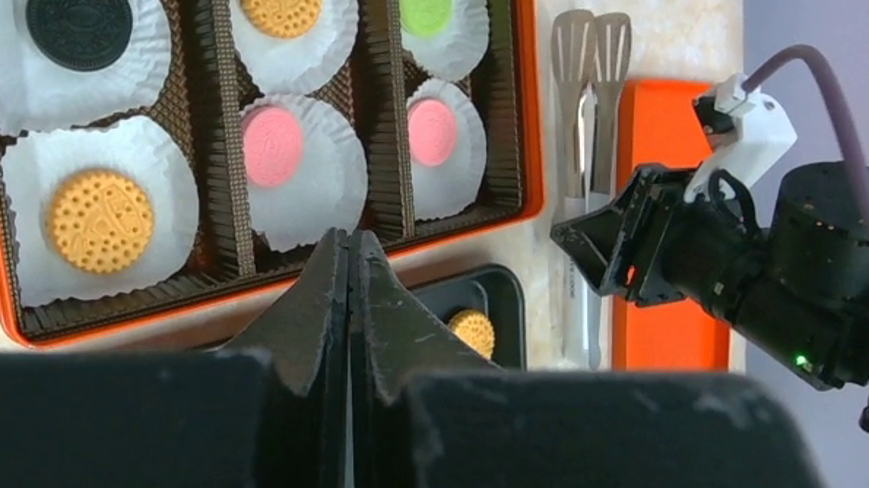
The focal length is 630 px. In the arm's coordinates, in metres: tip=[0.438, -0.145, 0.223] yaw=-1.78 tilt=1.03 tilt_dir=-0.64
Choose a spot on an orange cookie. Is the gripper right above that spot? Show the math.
Orange cookie: pixel (100, 216)
Going straight down, the gripper lands at: (123, 209)
Error right in the picture: about -0.012 m
Error up in the picture: about -0.003 m
Picture right, in the arm's axes = (cos(yaw), sin(yaw)) = (cos(-1.78), sin(-1.78)) = (-0.208, -0.978)
Picture up, in the arm's axes = (-sin(yaw), cos(yaw)) = (0.978, -0.208)
Move = error right * picture right + error up * picture up = -0.012 * (-0.208, -0.978) + (-0.003) * (0.978, -0.208) = (0.000, 0.012) m
Target = tip + move = (0.438, -0.145) + (0.000, 0.012) = (0.438, -0.133) m
Length of the move = sqrt(0.000^2 + 0.012^2) = 0.012 m
Lined up (within 0.02 m)? 0.012 < 0.02, so yes
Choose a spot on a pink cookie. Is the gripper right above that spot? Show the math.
Pink cookie: pixel (272, 129)
Going straight down, the gripper lands at: (123, 209)
Error right in the picture: about 0.078 m
Error up in the picture: about 0.042 m
Picture right, in the arm's axes = (cos(yaw), sin(yaw)) = (cos(-1.78), sin(-1.78)) = (-0.208, -0.978)
Picture up, in the arm's axes = (-sin(yaw), cos(yaw)) = (0.978, -0.208)
Move = error right * picture right + error up * picture up = 0.078 * (-0.208, -0.978) + 0.042 * (0.978, -0.208) = (0.025, -0.085) m
Target = tip + move = (0.438, -0.145) + (0.025, -0.085) = (0.463, -0.230) m
Length of the move = sqrt(0.025^2 + (-0.085)^2) = 0.089 m
Lined up (within 0.02 m)? 0.089 >= 0.02, so no
